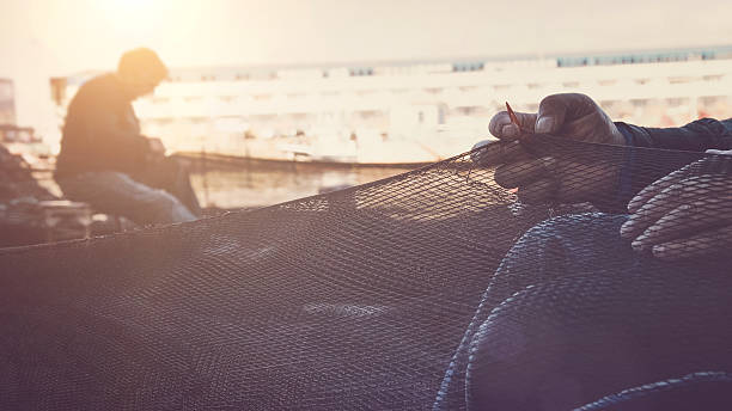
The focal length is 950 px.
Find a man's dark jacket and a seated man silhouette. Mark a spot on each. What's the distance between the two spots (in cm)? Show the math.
Man's dark jacket: pixel (101, 130), depth ≈ 430.8 cm
Seated man silhouette: pixel (122, 149), depth ≈ 432.5 cm
Difference across the image ≈ 12.7 cm
Depth difference = 432.5 − 430.8 = 1.7 cm
Straight-line distance = √(difference across the image² + depth difference²) = √(12.7² + 1.7²) = 12.8 cm
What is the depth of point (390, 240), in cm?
213.1
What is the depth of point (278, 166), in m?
4.930
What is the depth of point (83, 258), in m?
2.245
